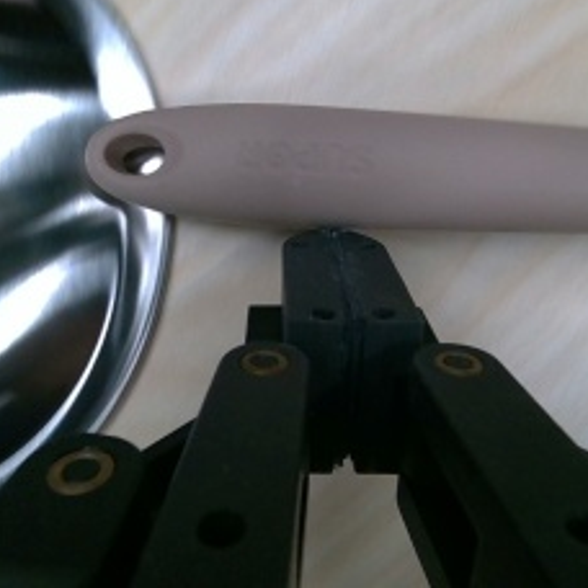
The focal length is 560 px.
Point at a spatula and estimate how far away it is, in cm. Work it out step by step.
Location: (468, 171)
Opposite edges: (461, 228), (462, 120)
Apparent size = √((462 - 461)² + (228 - 120)²) = 108 px
True size ≈ 1.9 cm
Depth = focal length × true size / apparent size = 560 × 1.9 / 108 = 9.9 cm
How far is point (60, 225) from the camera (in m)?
0.12
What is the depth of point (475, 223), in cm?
10.3
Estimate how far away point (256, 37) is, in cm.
11.5
